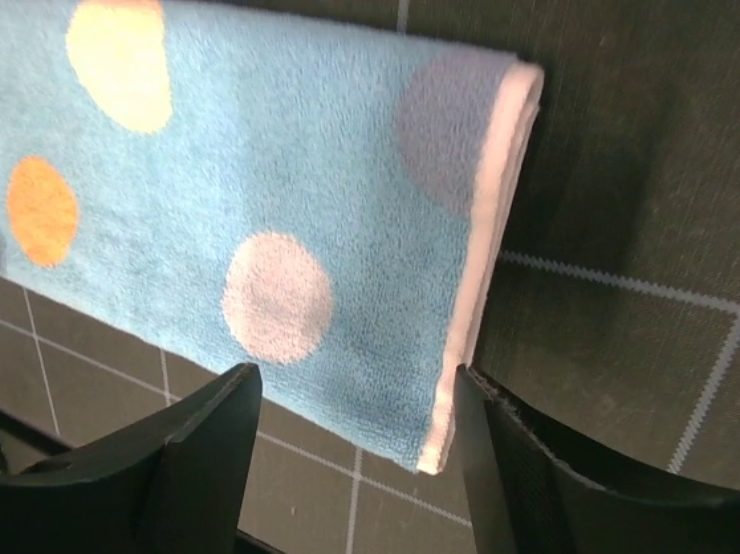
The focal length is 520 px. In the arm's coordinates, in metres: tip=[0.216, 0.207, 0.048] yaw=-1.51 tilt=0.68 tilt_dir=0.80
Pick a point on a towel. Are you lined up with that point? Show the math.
Towel: at (275, 191)
Spot straight below the gripper: (382, 356)
Gap right in the image ≈ -0.039 m
Gap up in the image ≈ 0.047 m
Image right, in the arm's axes = (cos(yaw), sin(yaw)) = (cos(-1.51), sin(-1.51)) = (0.061, -0.998)
Image up, in the arm's axes = (-sin(yaw), cos(yaw)) = (0.998, 0.061)
Move = gap right × image right + gap up × image up = -0.039 × (0.061, -0.998) + 0.047 × (0.998, 0.061) = (0.045, 0.042) m
Target = tip + move = (0.216, 0.207) + (0.045, 0.042) = (0.261, 0.249) m
Length of the move = √(0.045² + 0.042²) = 0.062 m
Lined up (within 0.02 m)? 0.062 ≥ 0.02, so no
